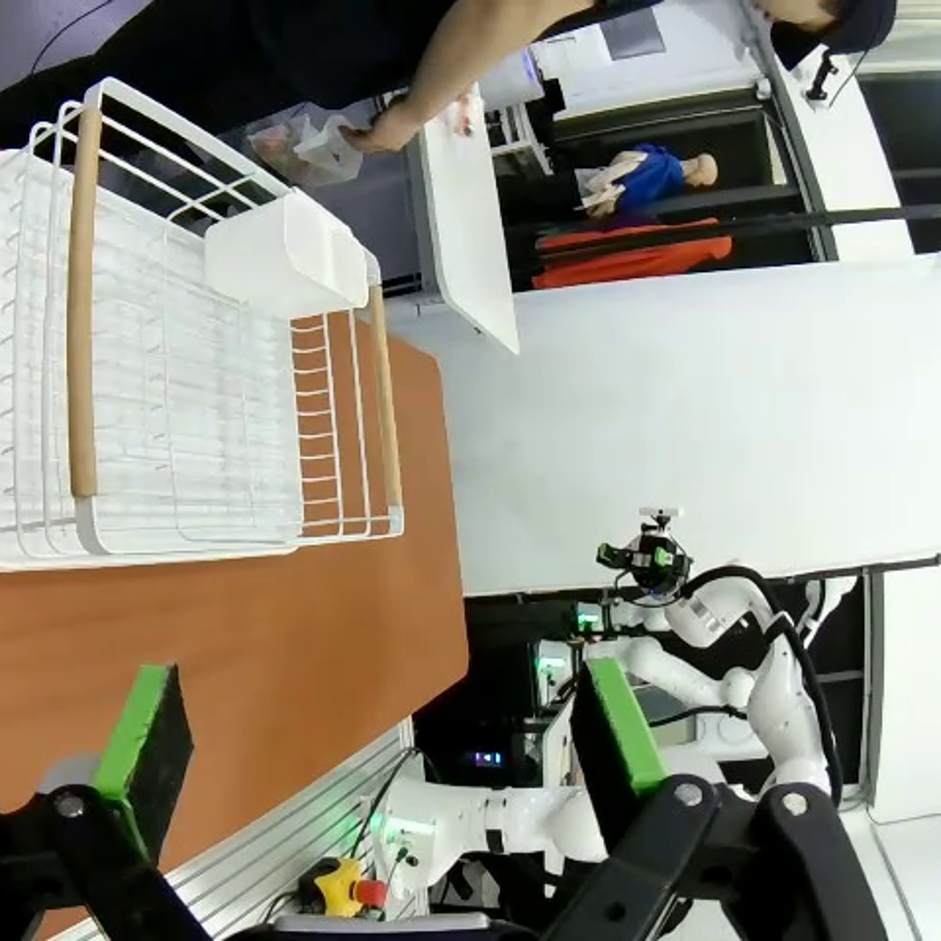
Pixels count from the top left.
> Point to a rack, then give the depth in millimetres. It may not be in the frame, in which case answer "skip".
169,353, 624 millimeters
